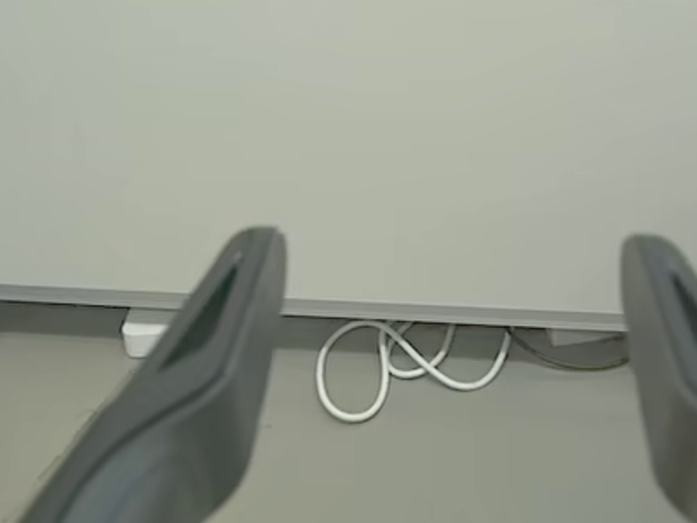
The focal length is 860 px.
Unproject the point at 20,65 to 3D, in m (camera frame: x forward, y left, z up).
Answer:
(0.837, 0.308, 0.186)

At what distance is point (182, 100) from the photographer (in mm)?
809

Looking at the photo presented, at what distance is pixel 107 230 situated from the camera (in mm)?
919

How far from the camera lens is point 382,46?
72.6 centimetres

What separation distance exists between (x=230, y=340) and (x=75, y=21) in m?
0.78

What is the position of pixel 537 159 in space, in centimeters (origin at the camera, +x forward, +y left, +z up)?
(74.3, -16.7, 9.1)

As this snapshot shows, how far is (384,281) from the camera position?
85.9 cm

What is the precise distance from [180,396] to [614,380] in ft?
2.68

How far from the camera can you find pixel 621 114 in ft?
2.29

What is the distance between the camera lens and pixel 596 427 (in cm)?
79.8

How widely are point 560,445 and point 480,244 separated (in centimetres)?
20.1

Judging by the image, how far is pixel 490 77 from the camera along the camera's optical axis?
2.342ft

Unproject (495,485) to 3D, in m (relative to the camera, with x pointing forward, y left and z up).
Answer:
(0.757, -0.130, -0.198)

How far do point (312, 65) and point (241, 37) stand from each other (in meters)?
0.07

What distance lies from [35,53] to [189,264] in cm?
24.9

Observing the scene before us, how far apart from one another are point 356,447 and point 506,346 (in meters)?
0.19

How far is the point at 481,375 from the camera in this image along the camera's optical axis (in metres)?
0.88

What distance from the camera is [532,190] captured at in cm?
76.0
